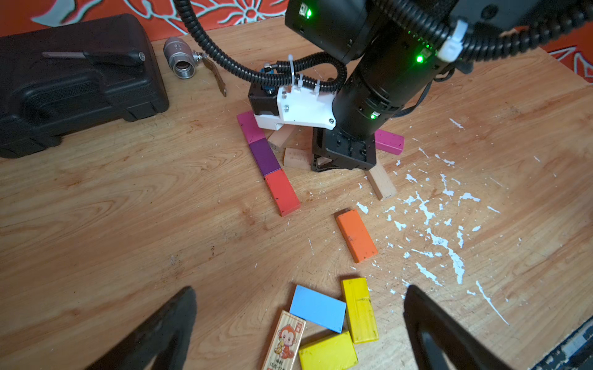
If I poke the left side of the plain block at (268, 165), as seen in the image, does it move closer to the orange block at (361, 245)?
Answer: yes
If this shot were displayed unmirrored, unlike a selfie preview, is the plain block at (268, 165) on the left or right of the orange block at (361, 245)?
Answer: left
